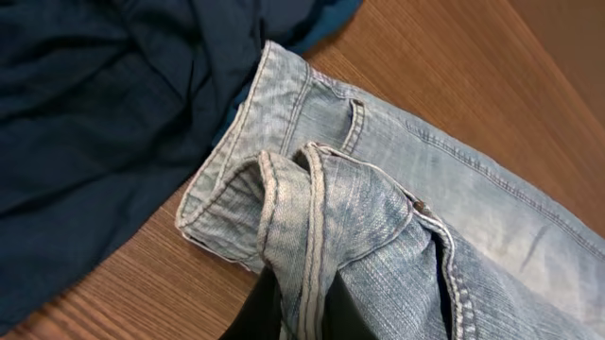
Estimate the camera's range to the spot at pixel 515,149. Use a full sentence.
The camera is separated from the spot at pixel 515,149 by 34.0 centimeters.
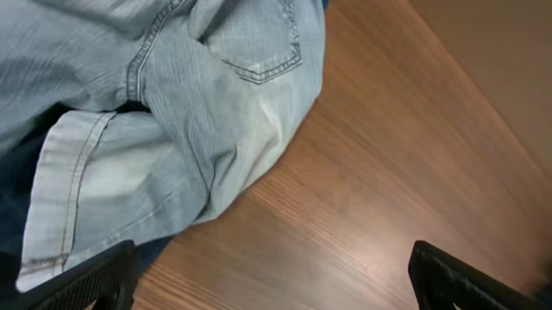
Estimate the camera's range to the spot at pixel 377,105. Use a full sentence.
The camera is separated from the spot at pixel 377,105 by 41.2 centimeters.
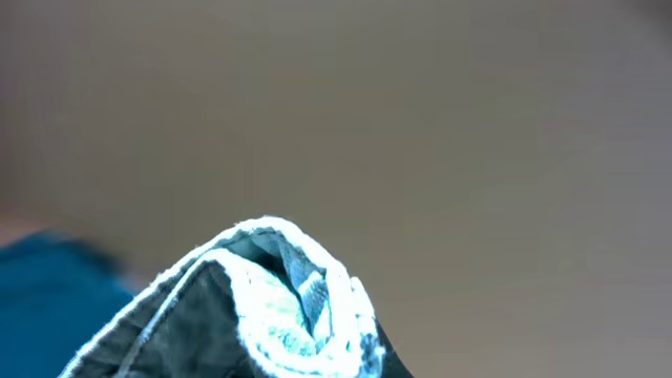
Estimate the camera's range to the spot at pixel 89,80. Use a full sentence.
The camera is separated from the spot at pixel 89,80 by 48.9 centimeters.
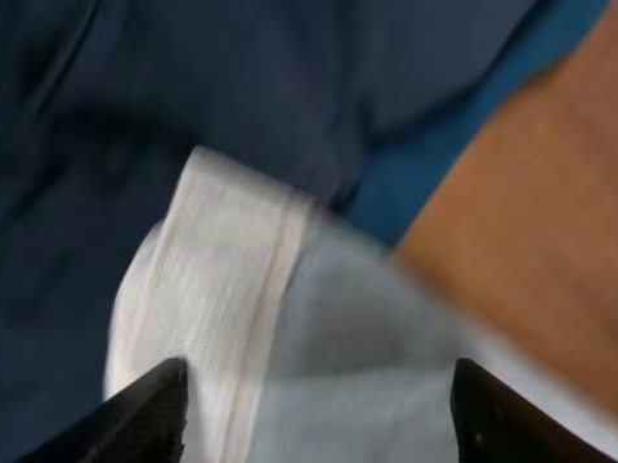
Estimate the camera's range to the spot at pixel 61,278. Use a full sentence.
The camera is separated from the spot at pixel 61,278 by 11.8 centimeters.
